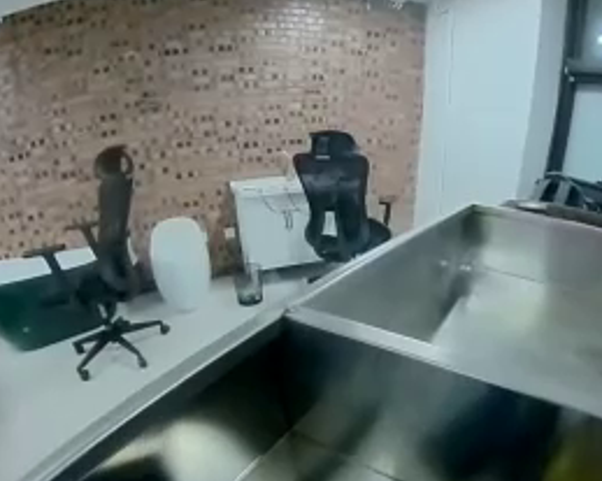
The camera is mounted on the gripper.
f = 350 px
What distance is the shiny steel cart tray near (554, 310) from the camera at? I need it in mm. 327 mm.
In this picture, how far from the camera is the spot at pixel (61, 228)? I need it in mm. 2847 mm.
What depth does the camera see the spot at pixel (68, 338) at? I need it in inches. 95.6 in.
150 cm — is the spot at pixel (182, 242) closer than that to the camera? Nope.
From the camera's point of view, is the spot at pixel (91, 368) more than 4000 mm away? Nope.
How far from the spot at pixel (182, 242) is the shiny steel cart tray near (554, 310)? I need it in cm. 262.4 cm.
